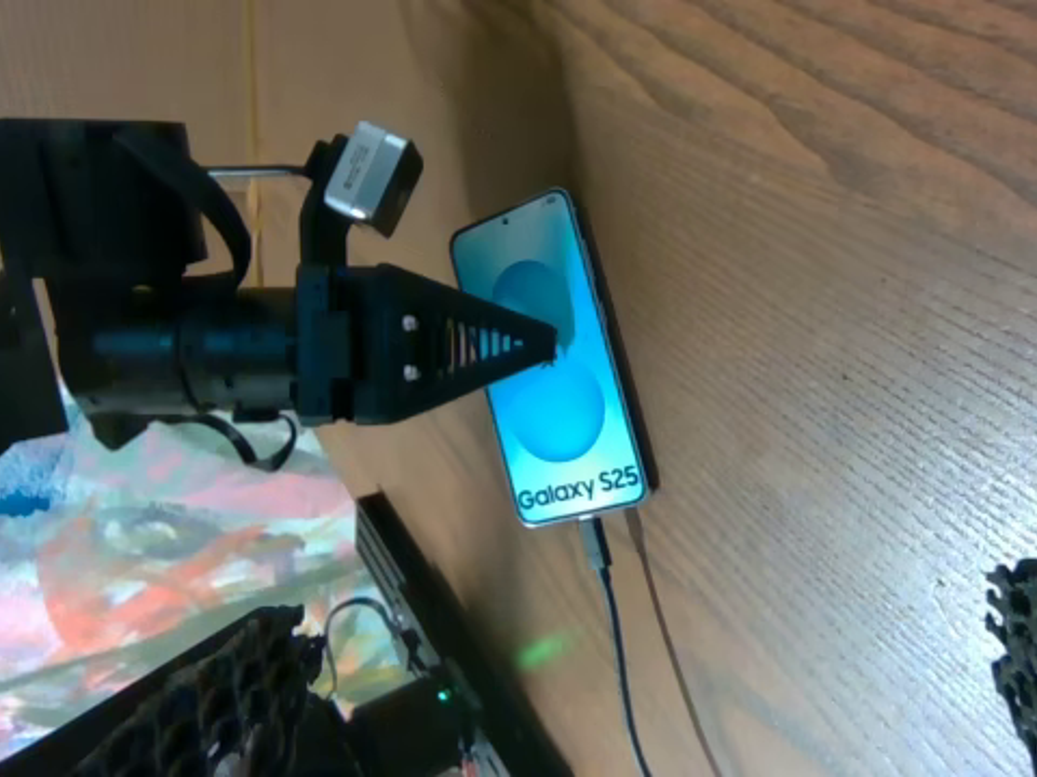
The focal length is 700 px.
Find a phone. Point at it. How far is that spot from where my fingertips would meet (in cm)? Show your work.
Where the fingertips would meet: pixel (622, 642), depth ≈ 9.5 cm
Phone: pixel (567, 421), depth ≈ 32.2 cm
Ahead = object depth − fingertip depth = 32.2 − 9.5 = 22.7 cm
Right of the fingertips ≈ -2.6 cm
Down from the fingertips ≈ -1.8 cm
Distance = √(ahead² + right² + down²) = √(22.7² + (-2.6)² + (-1.8)²) = 22.9 cm
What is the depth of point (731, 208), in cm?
24.8
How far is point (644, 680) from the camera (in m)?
0.342
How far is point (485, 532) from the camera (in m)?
0.454
